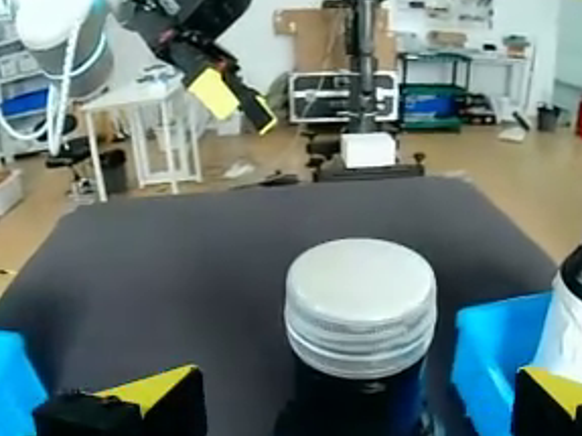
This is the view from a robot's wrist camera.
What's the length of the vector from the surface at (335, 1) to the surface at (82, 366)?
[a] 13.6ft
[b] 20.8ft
[a]
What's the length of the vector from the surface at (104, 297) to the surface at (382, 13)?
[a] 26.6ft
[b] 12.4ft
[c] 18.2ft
[b]
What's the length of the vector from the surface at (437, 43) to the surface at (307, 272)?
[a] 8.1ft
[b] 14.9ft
[b]
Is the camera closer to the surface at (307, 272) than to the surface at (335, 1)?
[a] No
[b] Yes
[b]
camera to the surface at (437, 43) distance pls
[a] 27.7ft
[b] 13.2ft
[b]
